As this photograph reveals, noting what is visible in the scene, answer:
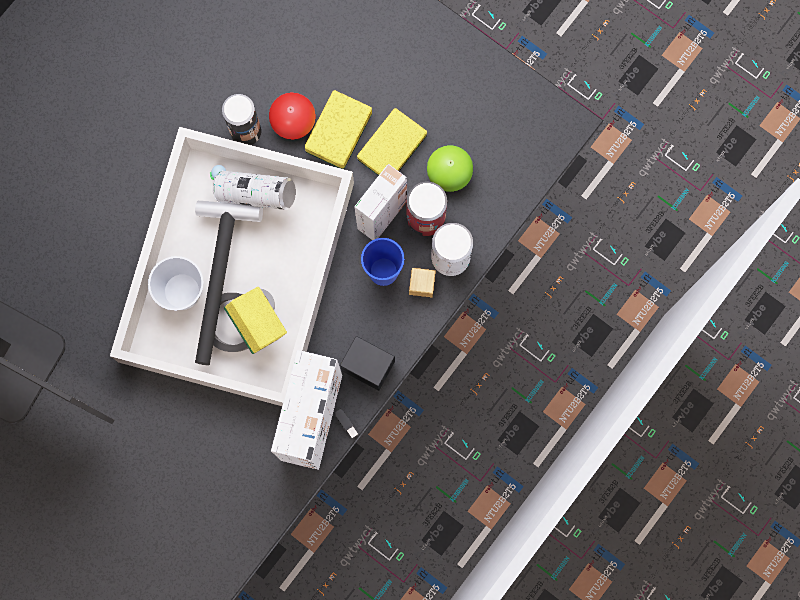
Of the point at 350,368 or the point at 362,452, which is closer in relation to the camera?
the point at 350,368

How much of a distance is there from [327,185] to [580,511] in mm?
1201

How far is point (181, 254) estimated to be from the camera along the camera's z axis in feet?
8.73

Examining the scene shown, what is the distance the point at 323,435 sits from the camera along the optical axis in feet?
8.28

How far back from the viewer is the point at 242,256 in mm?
2661

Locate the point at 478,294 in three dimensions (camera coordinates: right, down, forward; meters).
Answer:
(0.181, -0.013, 3.615)

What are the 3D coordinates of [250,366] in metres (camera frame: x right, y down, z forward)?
(-0.250, 0.111, 2.628)

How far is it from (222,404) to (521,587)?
3.755 feet

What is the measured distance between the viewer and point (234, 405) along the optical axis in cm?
262.0

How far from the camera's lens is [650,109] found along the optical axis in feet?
12.11

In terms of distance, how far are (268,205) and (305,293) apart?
16.8 cm

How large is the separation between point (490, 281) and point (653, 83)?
61.3 centimetres

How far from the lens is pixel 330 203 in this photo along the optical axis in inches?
105.37

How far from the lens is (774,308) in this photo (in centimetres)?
360.6

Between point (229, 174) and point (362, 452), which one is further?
point (362, 452)

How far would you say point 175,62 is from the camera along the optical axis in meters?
2.72

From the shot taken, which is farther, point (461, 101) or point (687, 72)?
point (687, 72)
